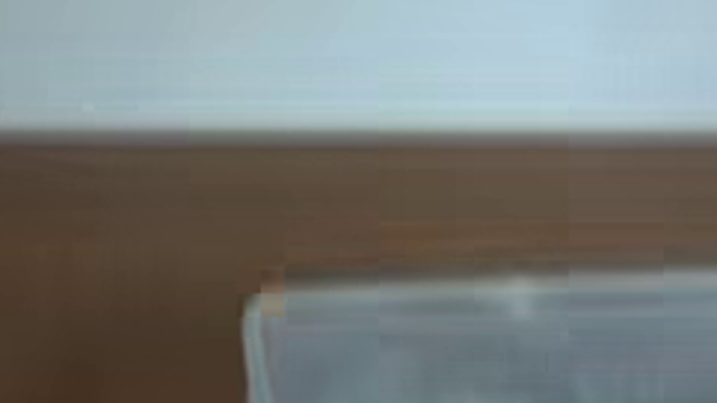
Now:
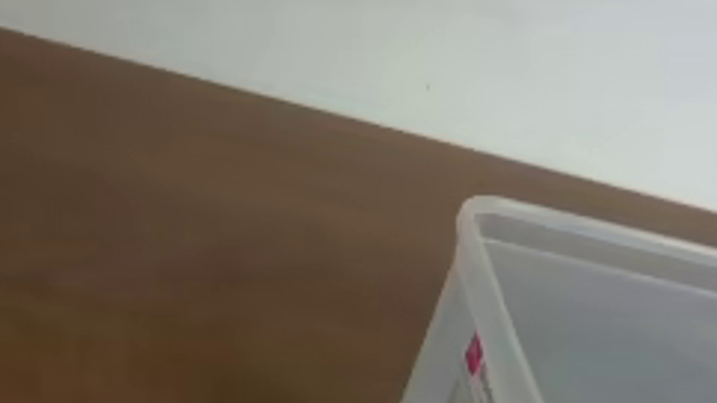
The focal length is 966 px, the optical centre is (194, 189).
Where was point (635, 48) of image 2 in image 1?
[425, 8]
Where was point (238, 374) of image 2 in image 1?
out of view
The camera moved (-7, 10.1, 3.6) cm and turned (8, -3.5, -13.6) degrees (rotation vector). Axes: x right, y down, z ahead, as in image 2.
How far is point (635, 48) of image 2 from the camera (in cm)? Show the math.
In image 1: (425, 8)
Lens distortion: small
Without the rotation = (425, 8) rotated by (-8, 3.5, 13.6) degrees = (505, 208)
Shift in y = 208 - 48 = 160 px
Pixels from centre = 208 - 189 = 19 px
Depth = (focal length * move down - pixels from centre * move ahead) / shift = (966 * 10.1 - 19 * 3.6) / 160 = (9756.6 - 68.4) / 160 = 9688.2 / 160 = 60.6 cm
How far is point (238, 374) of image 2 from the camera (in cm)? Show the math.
In image 1: out of view, so can't triangulate
Depth: about 38.7 cm
